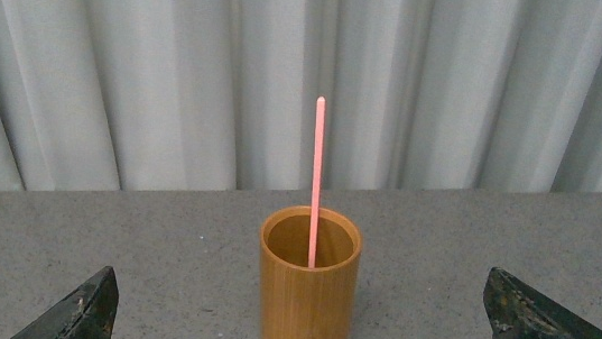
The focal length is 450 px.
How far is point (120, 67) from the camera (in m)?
0.579
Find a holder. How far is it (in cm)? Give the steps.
Pixel: (308, 291)
Endpoints: (260, 291), (353, 291)
Span in the image = 353 - 260 = 93 px
Physical span ≈ 7.5 cm
Distance = focal length · physical span / span in the image = 450 · 7.5 / 93 = 36.3 cm
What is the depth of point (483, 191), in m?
0.652
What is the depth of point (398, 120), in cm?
63.1
